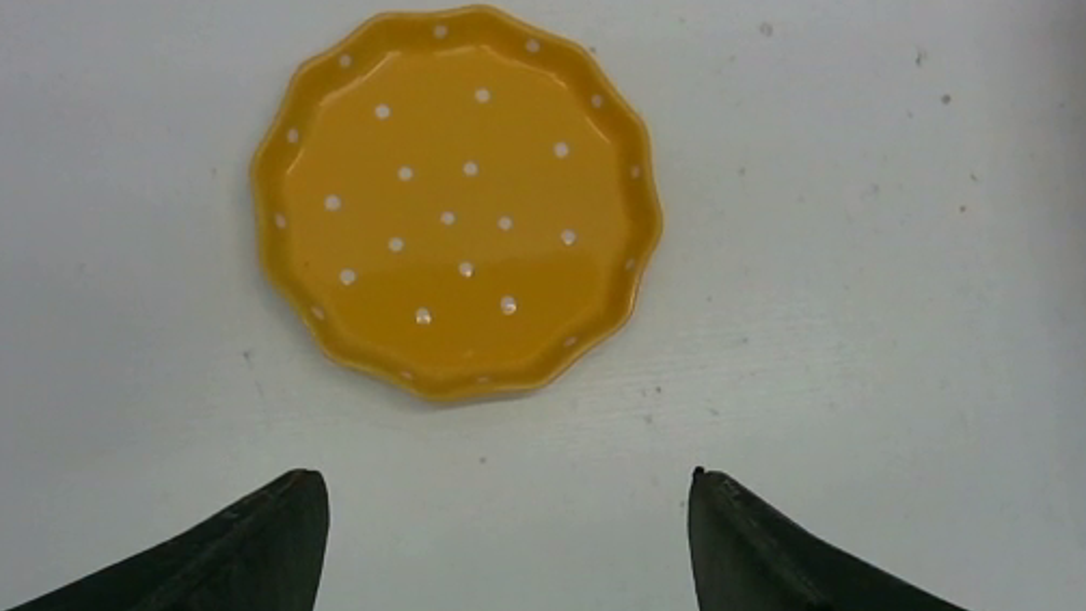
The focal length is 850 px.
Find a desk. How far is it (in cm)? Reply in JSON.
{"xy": [877, 147], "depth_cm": 45.3}
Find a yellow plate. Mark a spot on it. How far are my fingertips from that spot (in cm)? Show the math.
Where the fingertips would meet: pixel (503, 489), depth ≈ 14.9 cm
Yellow plate: pixel (458, 197), depth ≈ 41.2 cm
Forward = object depth - fingertip depth = 41.2 - 14.9 = 26.3 cm
Right of the fingertips ≈ -3.2 cm
Down from the fingertips ≈ -11.3 cm
Straight-line distance = √(forward² + right² + down²) = √(26.3² + (-3.2)² + (-11.3)²) = 28.8 cm
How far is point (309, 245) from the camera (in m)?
0.400
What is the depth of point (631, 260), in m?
0.415
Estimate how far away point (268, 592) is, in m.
0.119
